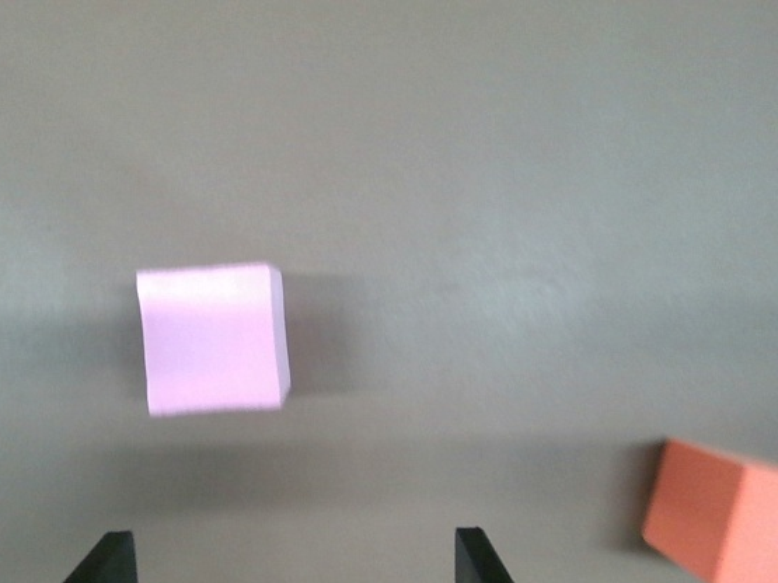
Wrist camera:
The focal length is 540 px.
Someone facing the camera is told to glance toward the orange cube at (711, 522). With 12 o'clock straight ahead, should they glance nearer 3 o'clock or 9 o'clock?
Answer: 9 o'clock
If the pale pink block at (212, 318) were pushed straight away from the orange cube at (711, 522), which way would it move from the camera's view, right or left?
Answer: left
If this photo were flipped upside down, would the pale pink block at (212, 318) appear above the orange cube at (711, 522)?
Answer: no
